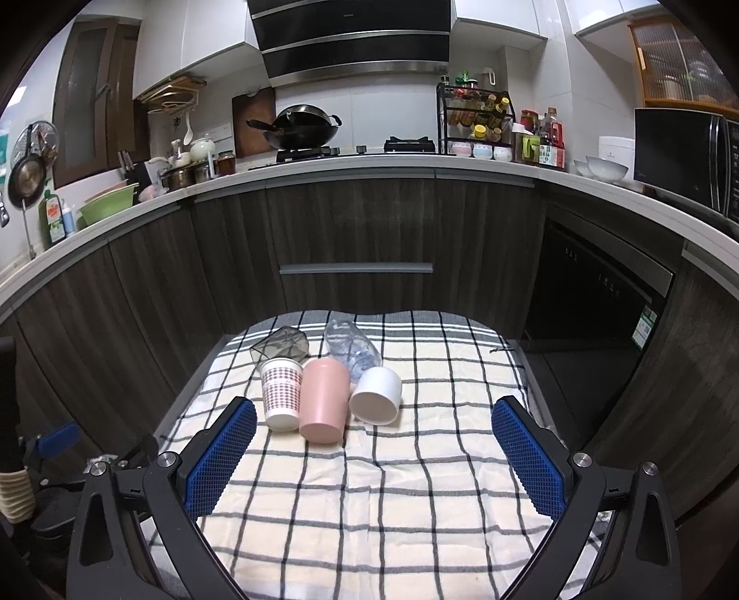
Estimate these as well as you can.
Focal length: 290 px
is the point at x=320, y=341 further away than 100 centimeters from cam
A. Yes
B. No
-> B. No
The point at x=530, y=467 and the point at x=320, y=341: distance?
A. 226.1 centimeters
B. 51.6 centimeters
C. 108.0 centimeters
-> B. 51.6 centimeters
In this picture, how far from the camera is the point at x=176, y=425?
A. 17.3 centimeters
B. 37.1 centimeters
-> B. 37.1 centimeters
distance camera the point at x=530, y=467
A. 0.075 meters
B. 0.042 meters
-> A. 0.075 meters
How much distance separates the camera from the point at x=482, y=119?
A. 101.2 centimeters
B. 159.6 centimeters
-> A. 101.2 centimeters
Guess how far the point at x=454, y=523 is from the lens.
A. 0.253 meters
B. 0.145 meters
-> A. 0.253 meters
